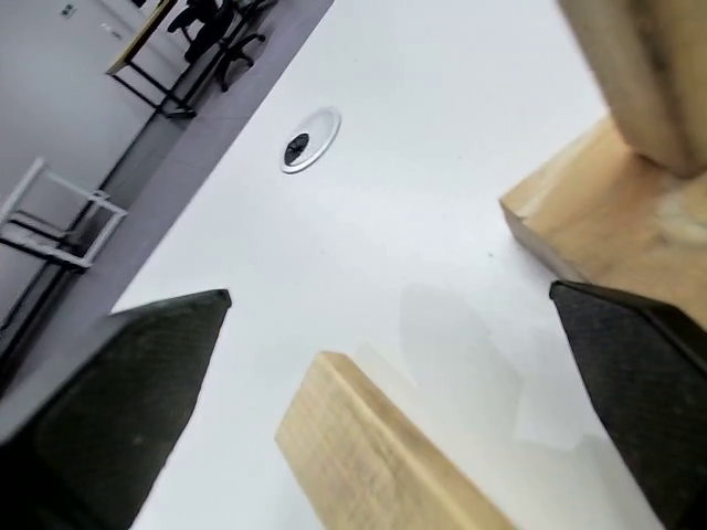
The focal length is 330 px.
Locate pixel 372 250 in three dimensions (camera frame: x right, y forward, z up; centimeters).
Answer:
(0.4, 18.0, 1.7)

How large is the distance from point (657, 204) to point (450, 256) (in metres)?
0.072

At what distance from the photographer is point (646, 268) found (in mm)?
94

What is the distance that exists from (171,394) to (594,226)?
125 millimetres

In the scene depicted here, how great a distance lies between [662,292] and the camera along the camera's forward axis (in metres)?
0.091

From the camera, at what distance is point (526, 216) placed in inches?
4.76

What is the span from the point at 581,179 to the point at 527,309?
0.048m

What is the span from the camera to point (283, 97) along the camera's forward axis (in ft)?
1.091

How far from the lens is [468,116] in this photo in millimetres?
185

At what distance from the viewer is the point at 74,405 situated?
0.049 meters

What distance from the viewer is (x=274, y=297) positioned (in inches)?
8.22

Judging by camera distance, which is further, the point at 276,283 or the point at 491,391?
the point at 276,283

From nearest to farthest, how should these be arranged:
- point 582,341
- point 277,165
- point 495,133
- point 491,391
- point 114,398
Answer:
point 114,398, point 582,341, point 491,391, point 495,133, point 277,165

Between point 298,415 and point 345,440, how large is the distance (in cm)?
2.7

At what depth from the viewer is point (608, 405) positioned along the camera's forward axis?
7.4cm

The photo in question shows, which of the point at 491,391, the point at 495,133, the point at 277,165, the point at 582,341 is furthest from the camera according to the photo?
the point at 277,165

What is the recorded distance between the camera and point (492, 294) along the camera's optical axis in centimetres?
13.2

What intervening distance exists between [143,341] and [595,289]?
9.9 cm

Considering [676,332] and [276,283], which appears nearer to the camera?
[676,332]

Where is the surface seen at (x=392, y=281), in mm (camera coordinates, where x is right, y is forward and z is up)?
(14, 163, 1)

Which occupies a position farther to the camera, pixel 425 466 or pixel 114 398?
pixel 425 466

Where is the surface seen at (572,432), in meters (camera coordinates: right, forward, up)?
(0.063, 0.102, -0.046)

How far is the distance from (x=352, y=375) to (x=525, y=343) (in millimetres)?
66
